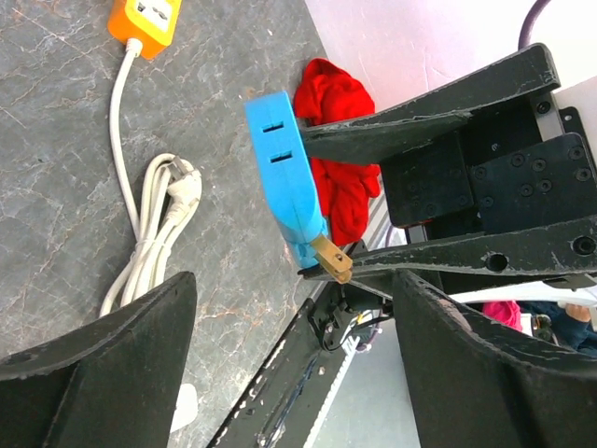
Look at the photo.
Query: Quick one: fingertip distance to the orange socket strip? In centimeters, please. Format: JSON
Result: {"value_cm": 32.6}
